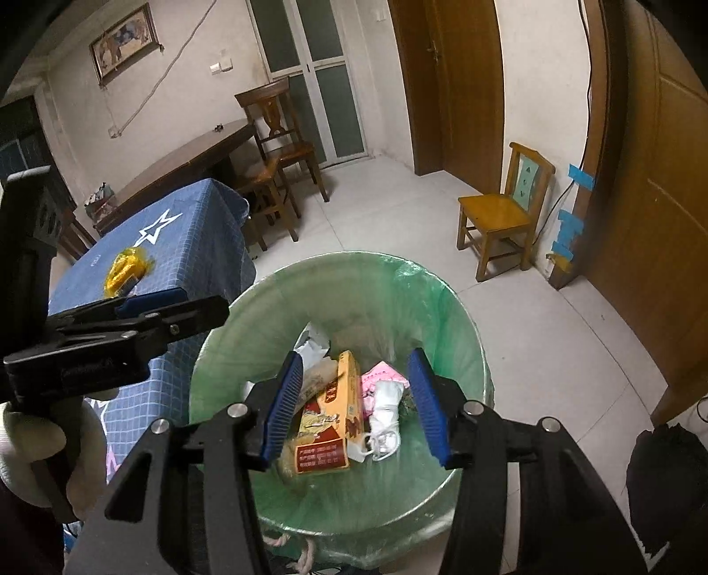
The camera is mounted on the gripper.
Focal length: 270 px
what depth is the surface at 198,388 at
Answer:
around 191 mm
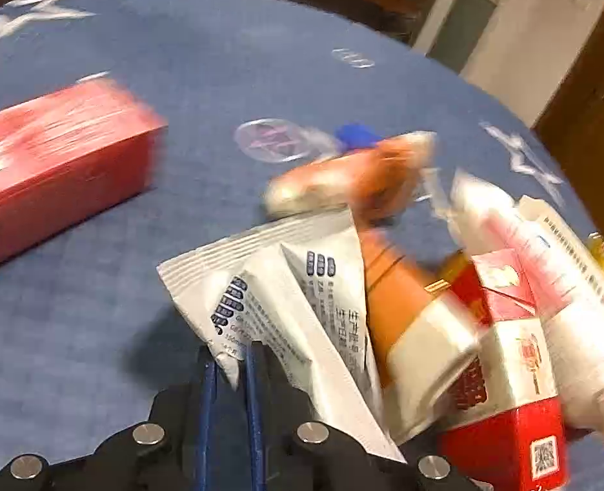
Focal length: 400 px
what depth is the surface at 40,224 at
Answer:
around 151 mm
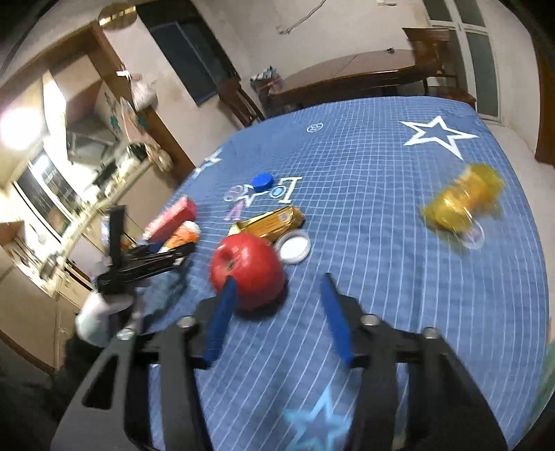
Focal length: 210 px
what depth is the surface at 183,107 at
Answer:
around 1293 mm
